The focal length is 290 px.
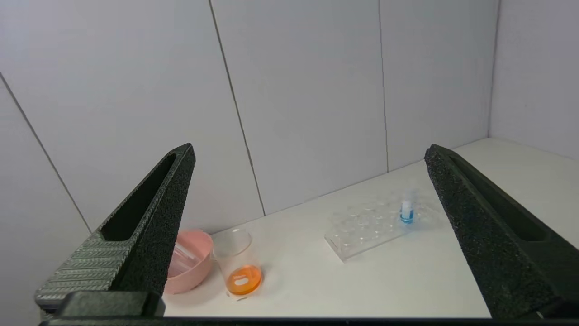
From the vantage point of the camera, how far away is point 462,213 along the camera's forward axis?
0.306 feet

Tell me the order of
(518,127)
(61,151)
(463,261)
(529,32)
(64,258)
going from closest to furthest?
1. (463,261)
2. (61,151)
3. (64,258)
4. (529,32)
5. (518,127)

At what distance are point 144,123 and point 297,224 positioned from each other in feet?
1.368

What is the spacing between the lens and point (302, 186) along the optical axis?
0.807m

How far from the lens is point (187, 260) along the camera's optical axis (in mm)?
649

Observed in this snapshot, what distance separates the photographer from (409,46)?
29.42 inches

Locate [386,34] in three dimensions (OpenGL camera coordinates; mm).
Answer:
(246, 312, -716)

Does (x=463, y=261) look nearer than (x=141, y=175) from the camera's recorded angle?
Yes

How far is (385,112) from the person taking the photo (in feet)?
2.624

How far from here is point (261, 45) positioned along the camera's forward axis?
2.087 ft

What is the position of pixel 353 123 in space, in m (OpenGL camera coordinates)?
(0.180, 0.100, -0.782)

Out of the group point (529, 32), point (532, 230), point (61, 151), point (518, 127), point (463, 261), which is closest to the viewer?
point (532, 230)

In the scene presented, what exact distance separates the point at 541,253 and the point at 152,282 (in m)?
0.098

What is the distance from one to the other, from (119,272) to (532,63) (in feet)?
3.329

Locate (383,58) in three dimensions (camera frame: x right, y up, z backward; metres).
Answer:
(0.245, 0.259, -0.738)

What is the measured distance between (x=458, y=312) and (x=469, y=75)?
26.58 inches

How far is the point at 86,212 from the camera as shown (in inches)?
25.72

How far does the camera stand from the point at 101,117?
1.941 ft

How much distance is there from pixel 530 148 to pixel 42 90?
118.3 cm

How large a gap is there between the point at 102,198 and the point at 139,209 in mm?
681

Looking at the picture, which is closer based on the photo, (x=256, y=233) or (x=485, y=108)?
(x=256, y=233)

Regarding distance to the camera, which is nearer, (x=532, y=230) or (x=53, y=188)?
(x=532, y=230)

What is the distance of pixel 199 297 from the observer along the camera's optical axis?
0.579 meters
